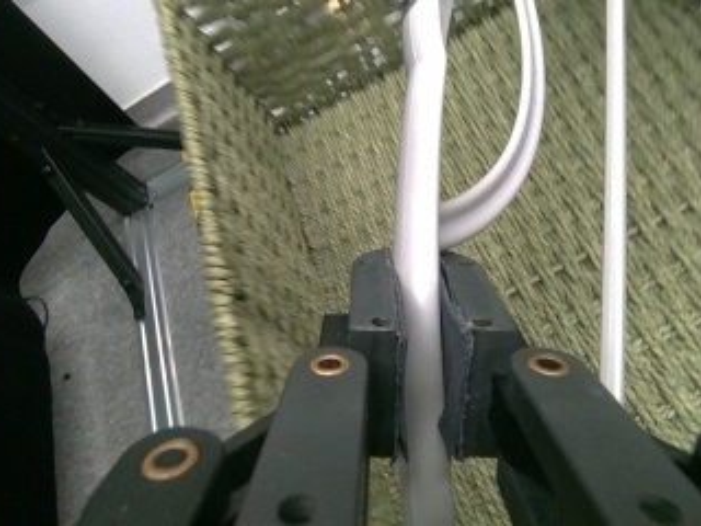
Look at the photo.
Operator: Which is at a greater distance from the camera, the surface at (62, 281) or the surface at (58, 165)?
Robot: The surface at (62, 281)
Operator: nearer the camera? the surface at (673, 266) or the surface at (215, 93)
Robot: The surface at (673, 266)
Operator: In this picture, how far from the camera is the surface at (391, 443)?
Robot: ~8.0 cm
